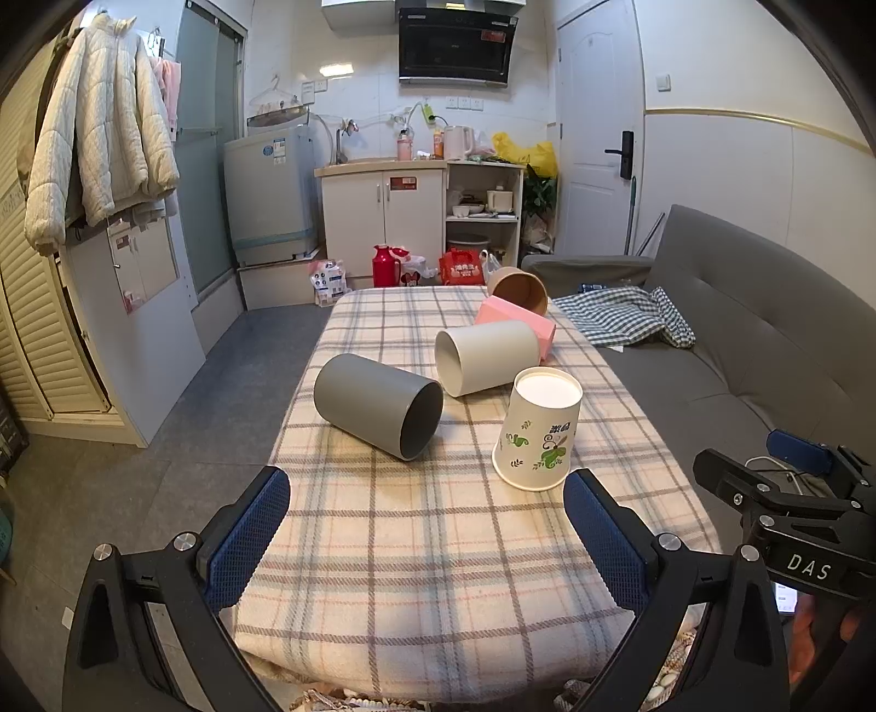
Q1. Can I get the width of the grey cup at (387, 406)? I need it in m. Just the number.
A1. 0.066

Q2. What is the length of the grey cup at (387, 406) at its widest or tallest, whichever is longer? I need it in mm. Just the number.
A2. 119

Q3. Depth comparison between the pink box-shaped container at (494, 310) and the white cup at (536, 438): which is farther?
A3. pink box-shaped container

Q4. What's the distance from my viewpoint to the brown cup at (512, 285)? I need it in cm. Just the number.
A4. 50.5

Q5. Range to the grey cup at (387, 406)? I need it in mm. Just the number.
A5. 260

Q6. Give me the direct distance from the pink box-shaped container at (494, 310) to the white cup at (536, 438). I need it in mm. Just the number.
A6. 222

